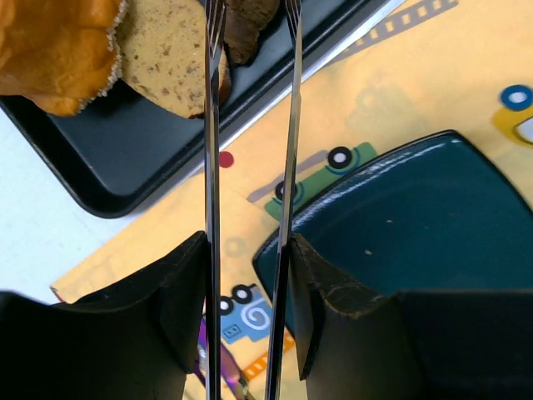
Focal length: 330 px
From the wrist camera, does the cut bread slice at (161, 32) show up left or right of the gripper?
left
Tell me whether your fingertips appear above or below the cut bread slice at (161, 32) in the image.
below
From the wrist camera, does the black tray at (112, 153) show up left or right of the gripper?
left
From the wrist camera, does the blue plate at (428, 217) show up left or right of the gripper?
right
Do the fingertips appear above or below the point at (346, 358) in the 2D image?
above
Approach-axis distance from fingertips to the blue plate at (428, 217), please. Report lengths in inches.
2.2 in
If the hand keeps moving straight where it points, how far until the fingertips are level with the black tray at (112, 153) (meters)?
0.128 m
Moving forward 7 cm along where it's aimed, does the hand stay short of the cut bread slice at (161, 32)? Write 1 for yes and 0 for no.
1
